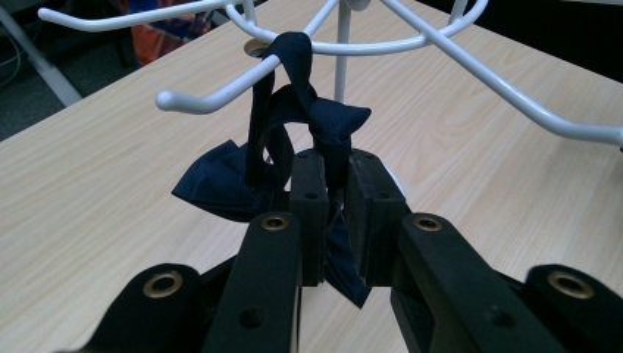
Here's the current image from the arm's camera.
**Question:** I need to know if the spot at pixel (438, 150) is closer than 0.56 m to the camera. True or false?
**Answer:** True

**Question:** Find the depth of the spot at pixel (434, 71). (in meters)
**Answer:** It's about 0.410 m away.

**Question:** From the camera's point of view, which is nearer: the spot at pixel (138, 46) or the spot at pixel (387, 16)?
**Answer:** The spot at pixel (387, 16) sits closer.

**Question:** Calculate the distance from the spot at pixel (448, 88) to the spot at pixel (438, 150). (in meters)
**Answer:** Just about 0.103 m.

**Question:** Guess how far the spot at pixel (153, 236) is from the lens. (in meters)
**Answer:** Roughly 0.280 m.

